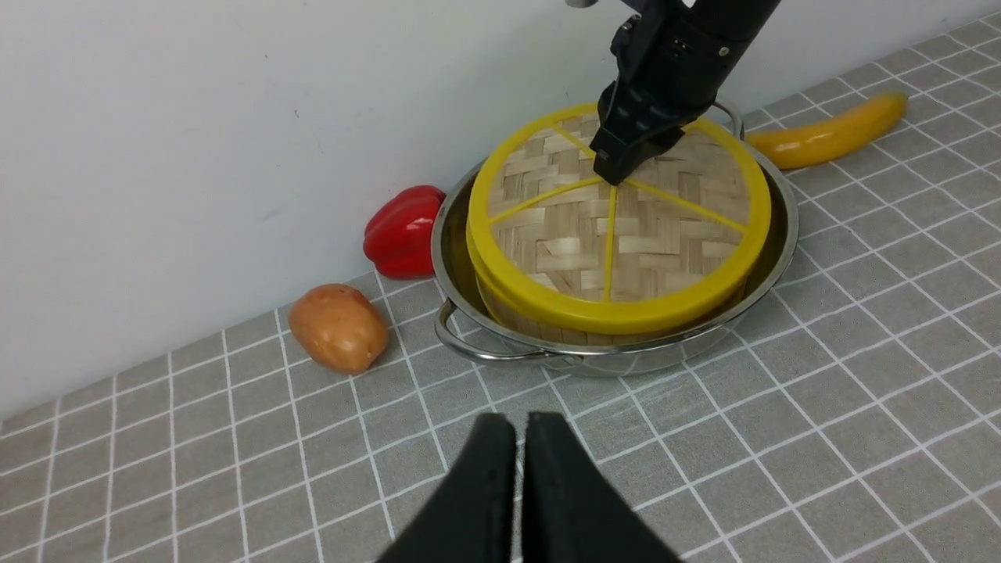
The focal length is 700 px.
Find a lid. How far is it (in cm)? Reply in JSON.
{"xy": [630, 274], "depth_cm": 47.4}
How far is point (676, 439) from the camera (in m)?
0.480
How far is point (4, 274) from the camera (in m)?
0.520
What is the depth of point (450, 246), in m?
0.557
